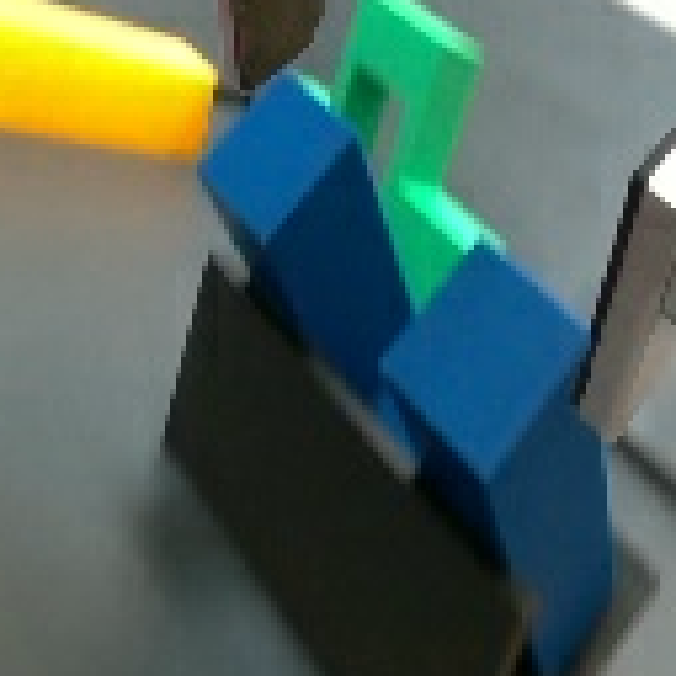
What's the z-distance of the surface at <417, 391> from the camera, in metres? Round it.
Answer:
The depth is 0.16 metres.
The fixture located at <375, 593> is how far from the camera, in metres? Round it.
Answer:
Around 0.20 metres.
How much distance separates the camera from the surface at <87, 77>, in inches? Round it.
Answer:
Depth: 16 inches.
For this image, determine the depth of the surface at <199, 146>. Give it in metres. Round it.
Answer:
The camera is 0.46 metres from the surface at <199, 146>.
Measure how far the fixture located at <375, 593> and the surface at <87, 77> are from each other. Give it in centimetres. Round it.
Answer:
They're about 28 centimetres apart.
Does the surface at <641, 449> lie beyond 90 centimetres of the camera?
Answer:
No.
